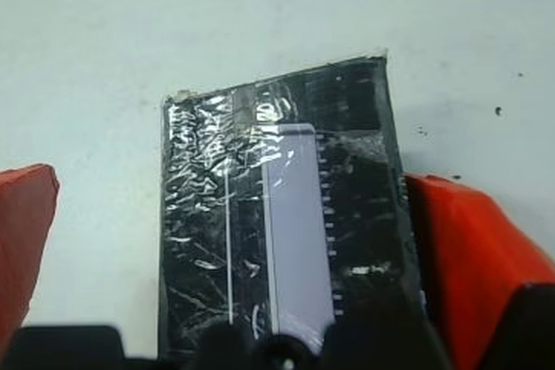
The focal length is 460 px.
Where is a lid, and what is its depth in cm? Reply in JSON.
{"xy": [282, 207], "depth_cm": 10.6}
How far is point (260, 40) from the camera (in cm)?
16.2
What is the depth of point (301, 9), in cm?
16.1
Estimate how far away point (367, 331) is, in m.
0.063
